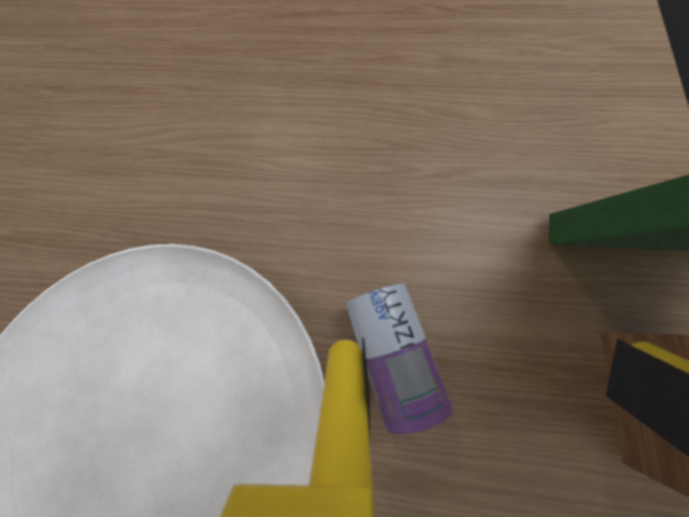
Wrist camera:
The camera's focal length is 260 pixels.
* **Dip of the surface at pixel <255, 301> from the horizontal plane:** 21 deg
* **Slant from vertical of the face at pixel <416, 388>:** 84 deg
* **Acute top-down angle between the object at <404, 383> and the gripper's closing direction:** 72 deg
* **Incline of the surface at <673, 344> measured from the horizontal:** 90 deg
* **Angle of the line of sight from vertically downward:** 16 deg
